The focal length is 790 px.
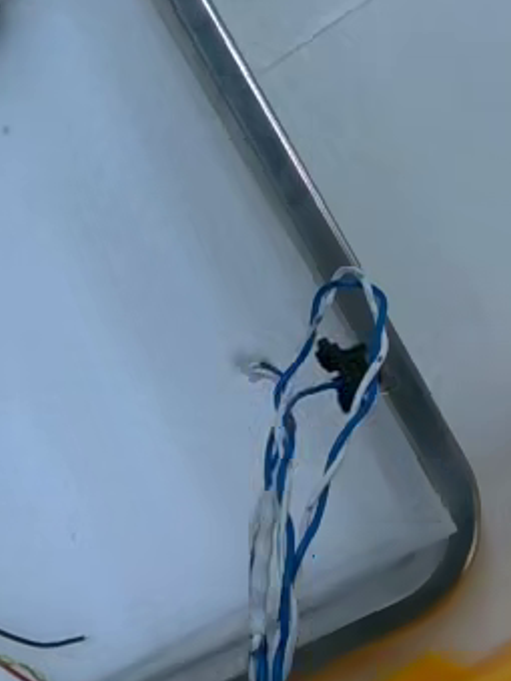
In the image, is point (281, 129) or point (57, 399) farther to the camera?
point (57, 399)

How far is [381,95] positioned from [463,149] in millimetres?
35

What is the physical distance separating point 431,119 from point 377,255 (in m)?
0.051

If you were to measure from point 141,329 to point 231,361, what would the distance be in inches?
1.40

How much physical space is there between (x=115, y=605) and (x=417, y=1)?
9.56 inches

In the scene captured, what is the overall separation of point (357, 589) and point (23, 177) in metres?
0.194

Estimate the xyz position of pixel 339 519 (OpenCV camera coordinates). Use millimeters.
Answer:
(30, 64, 276)

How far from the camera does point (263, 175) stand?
28.8cm

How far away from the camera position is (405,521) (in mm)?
273

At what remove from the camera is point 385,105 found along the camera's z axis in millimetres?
285

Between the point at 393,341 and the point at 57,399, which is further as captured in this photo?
the point at 57,399

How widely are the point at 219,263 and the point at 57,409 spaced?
8.1 cm

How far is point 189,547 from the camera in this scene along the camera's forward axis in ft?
0.931

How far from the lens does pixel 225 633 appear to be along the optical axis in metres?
0.280

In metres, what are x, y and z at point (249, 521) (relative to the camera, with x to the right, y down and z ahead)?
(-0.002, 0.065, 0.282)

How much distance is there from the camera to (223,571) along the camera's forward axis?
28.1 centimetres

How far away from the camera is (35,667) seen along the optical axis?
29.0 cm

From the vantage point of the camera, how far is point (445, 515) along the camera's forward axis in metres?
0.272

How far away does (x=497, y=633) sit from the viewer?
27.0cm

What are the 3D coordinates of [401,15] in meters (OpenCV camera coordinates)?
(0.052, -0.114, 0.285)

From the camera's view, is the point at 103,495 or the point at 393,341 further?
the point at 103,495
